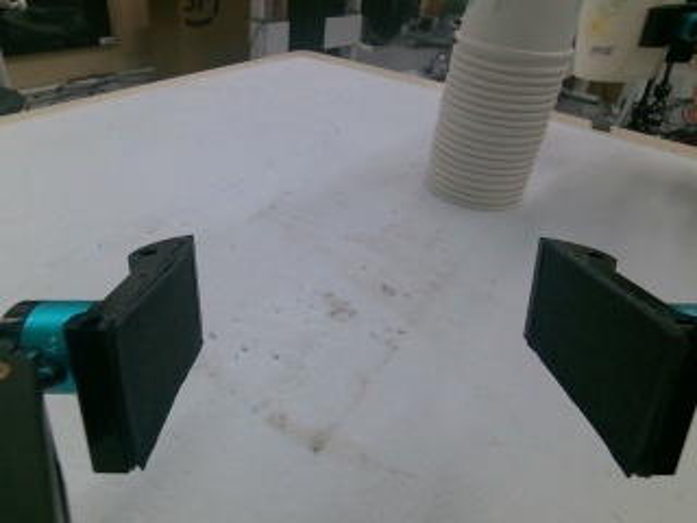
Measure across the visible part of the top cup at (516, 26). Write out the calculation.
Actual size ≈ 6.4 cm
Edges: (460, 26), (576, 26)
Apparent size = 576 − 460 = 116 px
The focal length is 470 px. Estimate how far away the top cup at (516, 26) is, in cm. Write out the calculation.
Depth = focal length × actual size ÷ apparent size = 470 × 6.4 ÷ 116 = 25.9 cm
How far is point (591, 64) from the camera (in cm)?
32.7
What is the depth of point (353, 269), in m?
0.259
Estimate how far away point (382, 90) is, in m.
0.550
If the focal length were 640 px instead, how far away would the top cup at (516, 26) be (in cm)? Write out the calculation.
Depth = focal length × actual size ÷ apparent size = 640 × 6.4 ÷ 116 = 35.3 cm
